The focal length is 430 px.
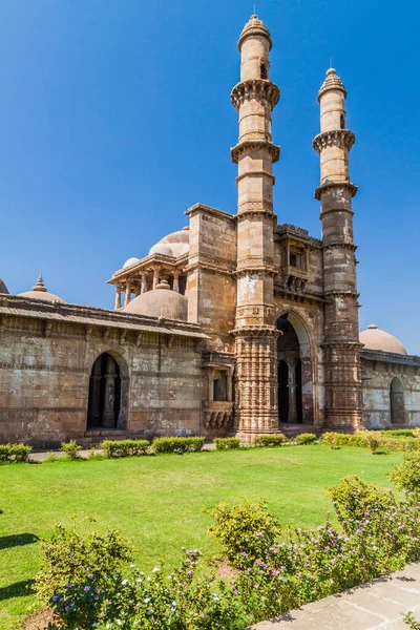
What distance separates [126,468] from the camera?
1238 cm

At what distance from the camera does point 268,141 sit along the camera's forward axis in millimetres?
23484

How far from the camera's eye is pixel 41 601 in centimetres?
416

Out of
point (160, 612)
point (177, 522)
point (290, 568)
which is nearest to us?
point (160, 612)

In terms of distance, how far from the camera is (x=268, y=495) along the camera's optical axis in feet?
30.4

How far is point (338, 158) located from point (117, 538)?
28382 mm

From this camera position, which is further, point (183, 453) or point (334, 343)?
point (334, 343)

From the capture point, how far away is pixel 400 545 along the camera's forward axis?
560cm

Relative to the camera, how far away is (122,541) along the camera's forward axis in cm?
470

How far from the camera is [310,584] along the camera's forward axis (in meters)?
4.48

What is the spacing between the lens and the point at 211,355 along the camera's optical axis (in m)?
20.7

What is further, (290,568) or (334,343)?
(334,343)

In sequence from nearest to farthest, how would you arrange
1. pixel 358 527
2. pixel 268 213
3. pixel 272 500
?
pixel 358 527, pixel 272 500, pixel 268 213

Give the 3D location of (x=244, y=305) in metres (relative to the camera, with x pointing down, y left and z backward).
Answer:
(-0.51, -1.74, -21.92)

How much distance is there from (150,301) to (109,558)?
17.9 m

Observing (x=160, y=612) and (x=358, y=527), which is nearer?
(x=160, y=612)

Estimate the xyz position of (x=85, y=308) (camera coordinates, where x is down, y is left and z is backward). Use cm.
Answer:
(-27, 498, -1719)

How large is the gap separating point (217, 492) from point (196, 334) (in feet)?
37.3

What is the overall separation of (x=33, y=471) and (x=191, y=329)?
10458 millimetres

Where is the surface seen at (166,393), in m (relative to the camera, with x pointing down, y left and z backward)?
(3.52, 1.96, -19.30)

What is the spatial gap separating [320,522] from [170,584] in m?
4.00

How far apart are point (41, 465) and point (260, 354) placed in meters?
11.7

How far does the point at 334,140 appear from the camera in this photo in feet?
93.2
